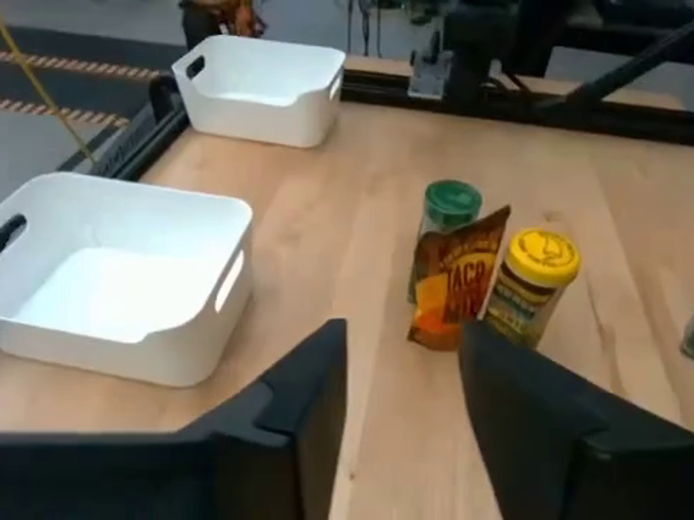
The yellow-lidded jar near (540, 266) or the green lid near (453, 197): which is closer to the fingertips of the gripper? The yellow-lidded jar.
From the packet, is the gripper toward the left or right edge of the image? Left.
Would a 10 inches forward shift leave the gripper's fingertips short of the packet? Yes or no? No.
